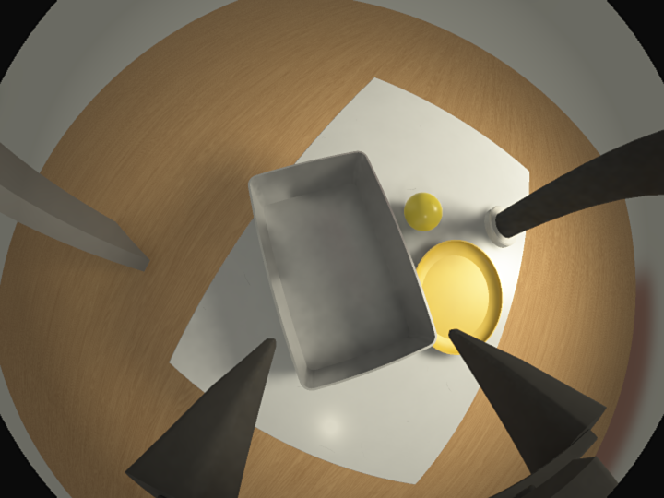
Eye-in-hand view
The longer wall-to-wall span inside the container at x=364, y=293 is 28 centimeters.
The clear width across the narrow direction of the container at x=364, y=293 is 17 centimeters.
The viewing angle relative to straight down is 16°.
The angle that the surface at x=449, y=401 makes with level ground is 0°.
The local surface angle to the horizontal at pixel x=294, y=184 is 90°.
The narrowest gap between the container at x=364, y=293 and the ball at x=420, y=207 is 5 centimeters.
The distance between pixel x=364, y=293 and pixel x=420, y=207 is 16 centimeters.
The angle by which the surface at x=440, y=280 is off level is 0°.
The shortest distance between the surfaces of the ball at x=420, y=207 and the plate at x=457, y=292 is 3 centimeters.
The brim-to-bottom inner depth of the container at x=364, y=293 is 9 centimeters.
